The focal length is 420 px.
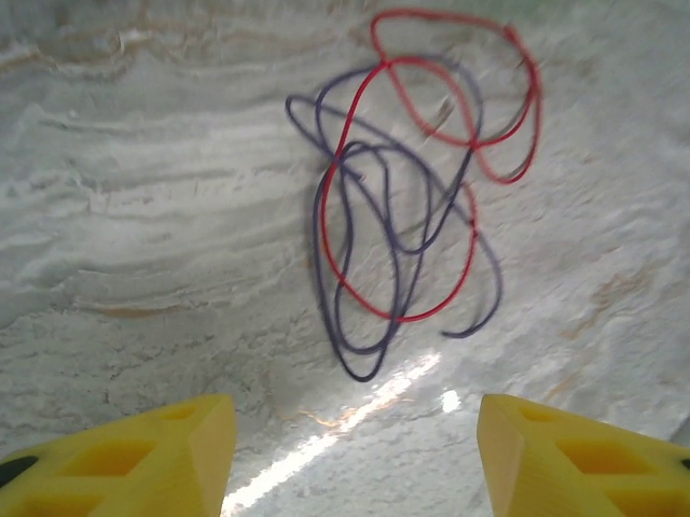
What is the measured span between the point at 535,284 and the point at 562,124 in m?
0.083

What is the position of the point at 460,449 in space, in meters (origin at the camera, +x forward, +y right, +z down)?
(0.165, 0.043, 0.075)

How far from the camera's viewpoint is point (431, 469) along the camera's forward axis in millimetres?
158

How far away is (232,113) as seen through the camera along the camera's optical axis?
143 millimetres

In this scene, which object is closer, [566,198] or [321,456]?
[321,456]

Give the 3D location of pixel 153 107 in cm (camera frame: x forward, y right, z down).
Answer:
(13.3, -6.2, -4.8)

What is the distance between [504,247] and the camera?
18.4cm

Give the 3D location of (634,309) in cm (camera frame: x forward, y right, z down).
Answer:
(21.4, 14.5, 2.6)

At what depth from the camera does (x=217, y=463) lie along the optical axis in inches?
3.31

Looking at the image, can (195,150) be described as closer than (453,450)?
Yes

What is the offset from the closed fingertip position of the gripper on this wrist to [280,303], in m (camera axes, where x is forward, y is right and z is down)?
(0.050, -0.025, -0.020)

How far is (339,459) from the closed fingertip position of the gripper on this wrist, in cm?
6.2

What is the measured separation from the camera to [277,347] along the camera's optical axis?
14.1cm

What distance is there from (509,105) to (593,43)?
7.7cm

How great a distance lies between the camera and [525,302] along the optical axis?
0.608 feet

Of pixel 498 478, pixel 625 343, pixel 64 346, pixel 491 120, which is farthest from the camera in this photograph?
pixel 625 343

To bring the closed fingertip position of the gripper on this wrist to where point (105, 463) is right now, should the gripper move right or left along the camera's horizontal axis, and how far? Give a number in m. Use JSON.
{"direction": "left", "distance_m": 0.043}

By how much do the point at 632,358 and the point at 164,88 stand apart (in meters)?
0.238

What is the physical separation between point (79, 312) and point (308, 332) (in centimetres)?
6.9

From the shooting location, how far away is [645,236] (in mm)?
223

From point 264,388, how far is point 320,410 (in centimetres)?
2.1

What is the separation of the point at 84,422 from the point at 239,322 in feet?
0.165

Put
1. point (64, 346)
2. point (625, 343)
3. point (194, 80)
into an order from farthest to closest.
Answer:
point (625, 343) → point (194, 80) → point (64, 346)

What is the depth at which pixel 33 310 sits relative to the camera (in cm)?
11.5

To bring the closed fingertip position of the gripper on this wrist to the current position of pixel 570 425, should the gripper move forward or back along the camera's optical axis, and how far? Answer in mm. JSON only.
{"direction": "back", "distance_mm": 19}

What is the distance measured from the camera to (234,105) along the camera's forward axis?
143 mm
